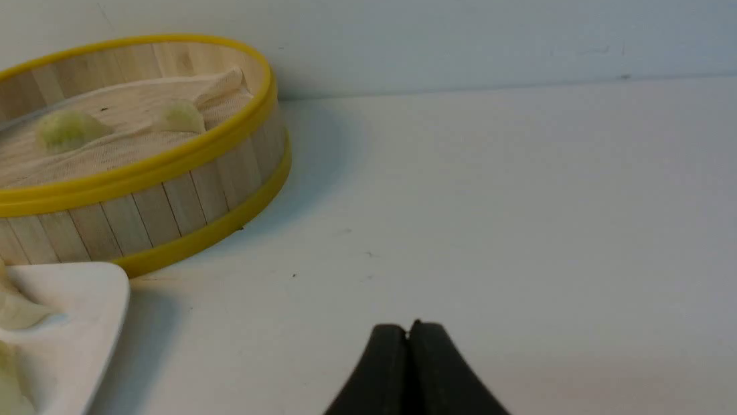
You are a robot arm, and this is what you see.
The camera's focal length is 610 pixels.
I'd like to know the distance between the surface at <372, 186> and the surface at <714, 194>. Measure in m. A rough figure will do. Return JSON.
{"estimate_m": 0.23}
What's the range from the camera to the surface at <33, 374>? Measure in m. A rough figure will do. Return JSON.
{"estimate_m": 0.32}
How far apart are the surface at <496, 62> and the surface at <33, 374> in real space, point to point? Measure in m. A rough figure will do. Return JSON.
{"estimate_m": 0.43}
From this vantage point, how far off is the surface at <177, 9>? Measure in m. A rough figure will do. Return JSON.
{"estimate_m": 0.55}
